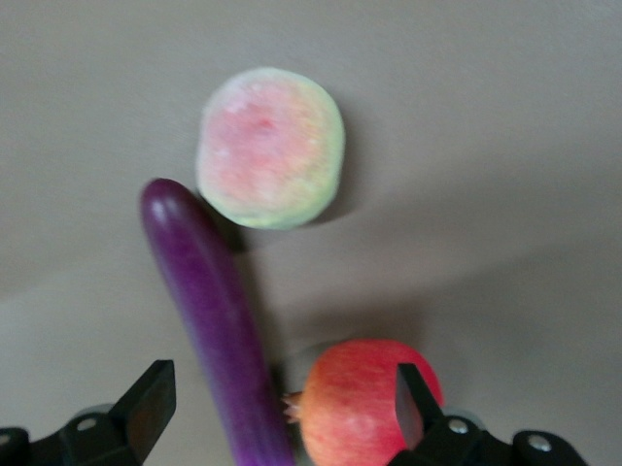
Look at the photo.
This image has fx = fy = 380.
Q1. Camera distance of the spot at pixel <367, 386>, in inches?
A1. It's 7.0 inches away.

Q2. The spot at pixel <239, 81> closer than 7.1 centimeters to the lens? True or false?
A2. False

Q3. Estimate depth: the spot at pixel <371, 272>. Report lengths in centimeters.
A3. 23.0 centimeters.

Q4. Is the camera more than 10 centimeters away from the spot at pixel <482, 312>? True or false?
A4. True

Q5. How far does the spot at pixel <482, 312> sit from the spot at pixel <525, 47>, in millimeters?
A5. 151 millimeters or so.

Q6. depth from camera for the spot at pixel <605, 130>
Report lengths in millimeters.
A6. That's 203 millimeters.

